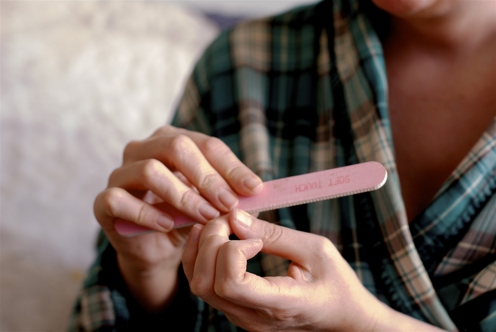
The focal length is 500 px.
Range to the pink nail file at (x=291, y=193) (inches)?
around 12.0 in
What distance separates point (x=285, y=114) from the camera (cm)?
around 43.1 cm
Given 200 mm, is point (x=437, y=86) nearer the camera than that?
no
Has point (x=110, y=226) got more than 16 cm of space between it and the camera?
yes
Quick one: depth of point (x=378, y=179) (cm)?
around 29.2 cm
